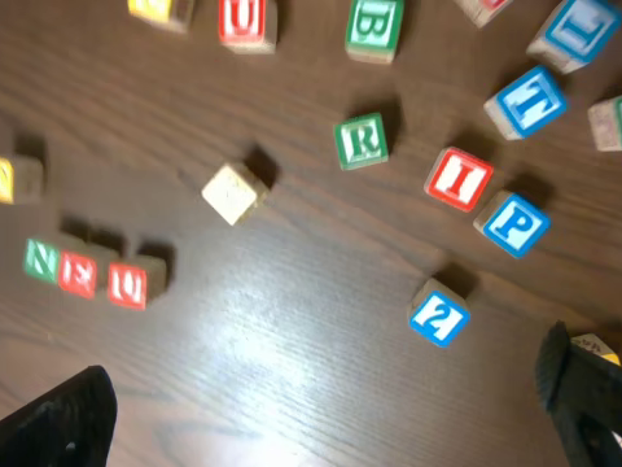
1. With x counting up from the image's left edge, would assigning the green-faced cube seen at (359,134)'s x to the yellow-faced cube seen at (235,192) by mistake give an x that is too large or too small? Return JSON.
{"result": "too large"}
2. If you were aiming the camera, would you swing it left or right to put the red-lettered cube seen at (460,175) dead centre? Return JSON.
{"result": "right"}
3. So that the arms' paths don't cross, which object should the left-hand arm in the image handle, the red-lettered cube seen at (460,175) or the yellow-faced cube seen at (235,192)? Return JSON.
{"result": "the yellow-faced cube"}
